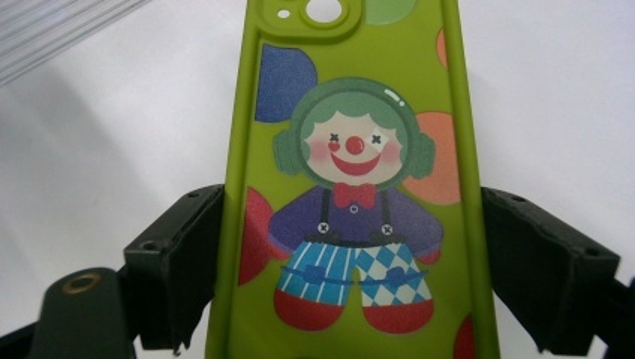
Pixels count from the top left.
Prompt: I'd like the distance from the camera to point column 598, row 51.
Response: 17.5 centimeters, roughly.

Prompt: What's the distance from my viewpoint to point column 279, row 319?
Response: About 7.7 centimeters from the camera.

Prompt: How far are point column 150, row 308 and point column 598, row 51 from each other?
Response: Just about 23.6 centimeters.

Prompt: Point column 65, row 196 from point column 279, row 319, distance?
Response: About 13.2 centimeters.

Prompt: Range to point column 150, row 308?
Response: I'd say 6.0 centimeters.

